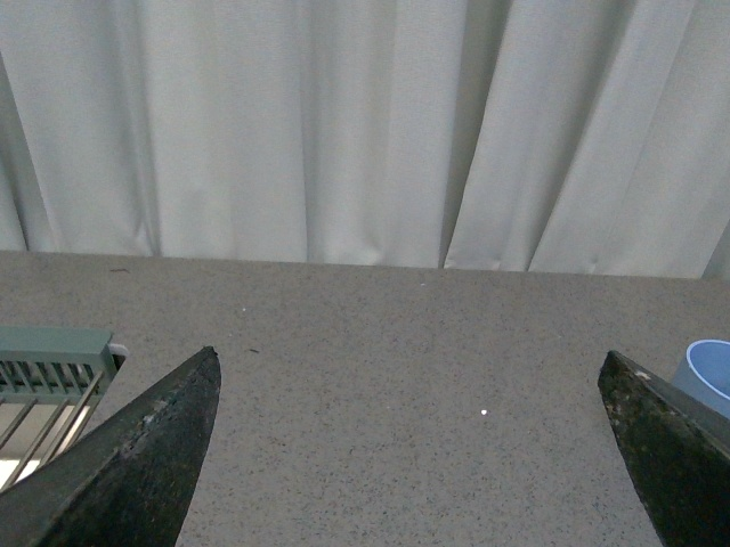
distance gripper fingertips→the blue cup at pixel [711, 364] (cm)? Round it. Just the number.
42
